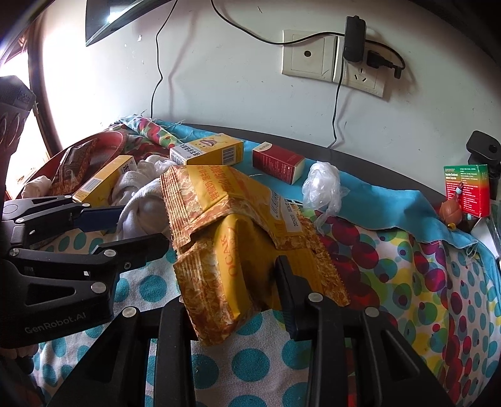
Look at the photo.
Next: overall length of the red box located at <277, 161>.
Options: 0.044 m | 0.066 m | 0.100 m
0.066 m
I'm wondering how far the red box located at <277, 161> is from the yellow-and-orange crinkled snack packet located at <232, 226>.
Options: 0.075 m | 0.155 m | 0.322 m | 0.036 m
0.155 m
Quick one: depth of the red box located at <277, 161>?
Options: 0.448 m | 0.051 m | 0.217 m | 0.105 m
0.217 m
